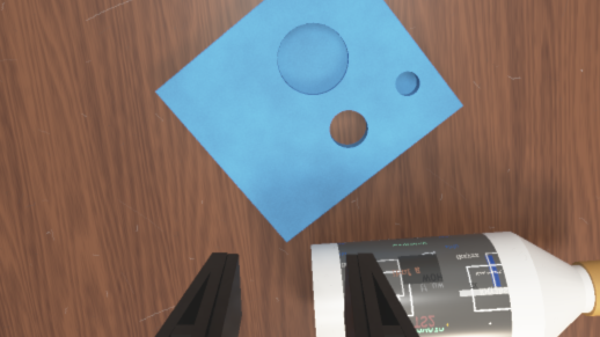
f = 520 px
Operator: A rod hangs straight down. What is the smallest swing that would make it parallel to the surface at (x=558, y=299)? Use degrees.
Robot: 52 deg
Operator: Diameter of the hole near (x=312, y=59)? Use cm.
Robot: 4 centimeters
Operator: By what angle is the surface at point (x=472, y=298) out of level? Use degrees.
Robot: 28 deg
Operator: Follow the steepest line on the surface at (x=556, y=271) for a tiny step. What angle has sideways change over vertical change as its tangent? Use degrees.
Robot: 30 deg
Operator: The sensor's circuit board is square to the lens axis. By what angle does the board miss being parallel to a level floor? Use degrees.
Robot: 15 deg
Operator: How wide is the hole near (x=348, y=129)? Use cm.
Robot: 2 centimeters
